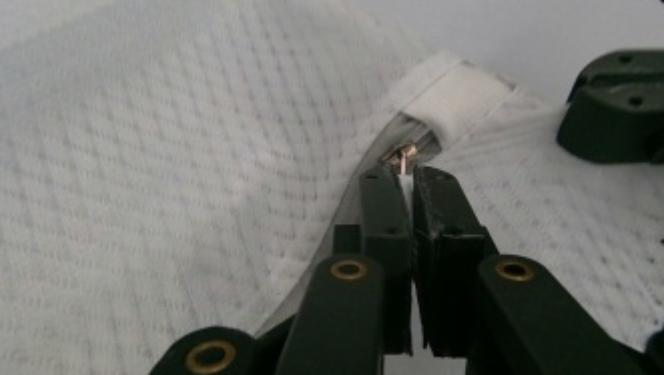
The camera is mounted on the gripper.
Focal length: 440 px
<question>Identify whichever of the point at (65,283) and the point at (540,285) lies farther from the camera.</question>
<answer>point at (65,283)</answer>
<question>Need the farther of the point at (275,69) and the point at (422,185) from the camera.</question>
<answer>point at (275,69)</answer>
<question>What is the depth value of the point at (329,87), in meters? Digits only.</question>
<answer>0.178</answer>
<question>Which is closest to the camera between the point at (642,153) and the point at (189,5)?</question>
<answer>point at (642,153)</answer>
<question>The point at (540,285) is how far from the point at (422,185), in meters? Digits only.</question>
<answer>0.038</answer>
